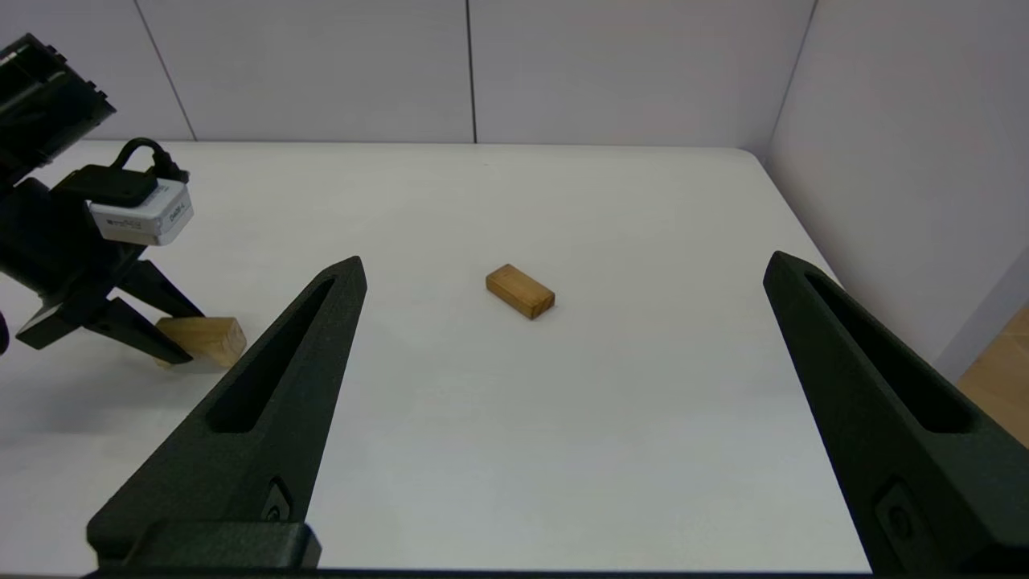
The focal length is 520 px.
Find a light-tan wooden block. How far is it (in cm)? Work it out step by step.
Position in the image: (209, 336)
Endpoints: (199, 357), (201, 317)
Size in pixels = √((201 - 199)² + (357 - 317)²) = 40 px
Actual size ≈ 2.9 cm
Depth = focal length · actual size / size in pixels = 520 · 2.9 / 40 = 37.7 cm
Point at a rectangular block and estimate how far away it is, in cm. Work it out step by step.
Position in the image: (512, 286)
Endpoints: (492, 272), (547, 309)
Size in pixels = √((547 - 492)² + (309 - 272)²) = 66 px
Actual size ≈ 6.0 cm
Depth = focal length · actual size / size in pixels = 520 · 6.0 / 66 = 47.3 cm
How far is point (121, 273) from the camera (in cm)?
32.8
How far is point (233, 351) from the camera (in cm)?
39.1
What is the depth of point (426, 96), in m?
0.66
